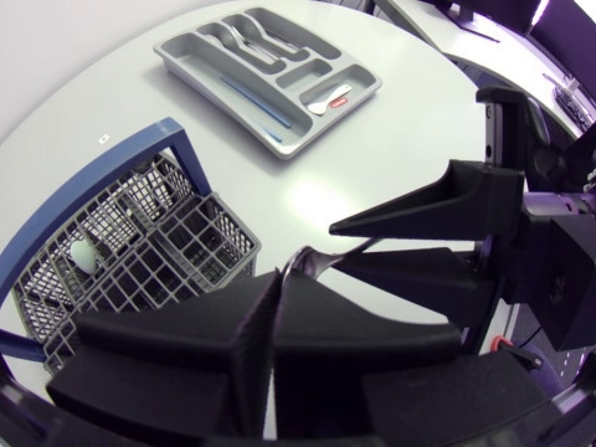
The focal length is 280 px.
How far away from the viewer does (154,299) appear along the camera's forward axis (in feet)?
0.621

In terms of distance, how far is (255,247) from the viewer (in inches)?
8.54

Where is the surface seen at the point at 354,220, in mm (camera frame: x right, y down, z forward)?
(27, -1, 134)

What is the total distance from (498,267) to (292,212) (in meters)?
0.277

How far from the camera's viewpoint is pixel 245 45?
50.3 cm

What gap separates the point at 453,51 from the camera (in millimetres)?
698

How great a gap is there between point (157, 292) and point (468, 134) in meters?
0.621

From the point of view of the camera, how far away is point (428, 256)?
0.144 metres

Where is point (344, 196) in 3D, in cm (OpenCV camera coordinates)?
(6.5, -3.7, 39.0)

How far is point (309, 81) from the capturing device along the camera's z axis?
46.9cm

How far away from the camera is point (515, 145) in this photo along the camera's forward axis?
4.10 inches

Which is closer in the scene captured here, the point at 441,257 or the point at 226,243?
the point at 441,257

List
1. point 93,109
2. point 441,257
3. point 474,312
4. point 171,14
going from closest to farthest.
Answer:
point 474,312 → point 441,257 → point 93,109 → point 171,14

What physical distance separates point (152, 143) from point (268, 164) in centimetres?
26.2

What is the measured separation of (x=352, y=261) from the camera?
13.9cm

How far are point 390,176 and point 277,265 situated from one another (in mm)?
224

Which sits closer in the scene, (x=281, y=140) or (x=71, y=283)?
(x=71, y=283)
